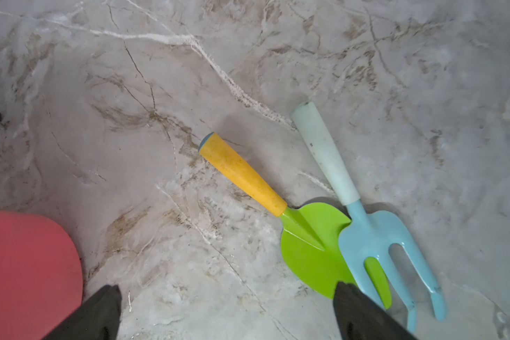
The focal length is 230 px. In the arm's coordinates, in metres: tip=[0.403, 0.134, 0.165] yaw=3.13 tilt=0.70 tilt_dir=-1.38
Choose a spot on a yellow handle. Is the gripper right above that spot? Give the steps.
Yellow handle: pixel (217, 151)
Going straight down, the gripper lands at: (254, 250)
Error right in the image ≈ -0.031 m
Error up in the image ≈ 0.087 m
Image right, in the arm's axes = (cos(yaw), sin(yaw)) = (cos(3.13), sin(3.13)) = (-1.000, 0.012)
Image up, in the arm's axes = (-sin(yaw), cos(yaw)) = (-0.012, -1.000)
Move = error right · image right + error up · image up = -0.031 · (-1.000, 0.012) + 0.087 · (-0.012, -1.000) = (0.030, -0.087) m
Target = tip + move = (0.403, 0.134) + (0.030, -0.087) = (0.433, 0.047) m
Length of the move = √(0.030² + (-0.087)²) = 0.092 m
Lined up (within 0.02 m)? 0.092 ≥ 0.02, so no
